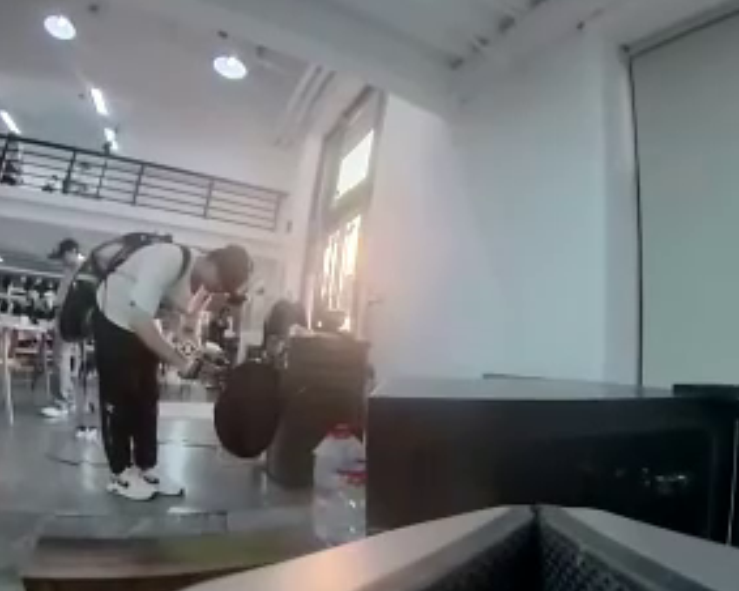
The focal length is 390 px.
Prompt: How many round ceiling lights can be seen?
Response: Two

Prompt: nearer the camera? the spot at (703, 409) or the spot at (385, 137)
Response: The spot at (703, 409) is closer.

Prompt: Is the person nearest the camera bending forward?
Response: Yes, they are.

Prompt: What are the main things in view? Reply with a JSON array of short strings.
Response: ["people", "clear plastic bottle", "large black box-shaped object", "window", "railing", "ceiling lights", "white wall"]

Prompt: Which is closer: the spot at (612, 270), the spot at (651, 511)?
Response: It looks like the spot at (651, 511) is nearer.

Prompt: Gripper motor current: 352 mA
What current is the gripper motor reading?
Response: 352 mA

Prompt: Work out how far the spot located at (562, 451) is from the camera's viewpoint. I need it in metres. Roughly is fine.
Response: The spot located at (562, 451) sits about 0.3 m away.

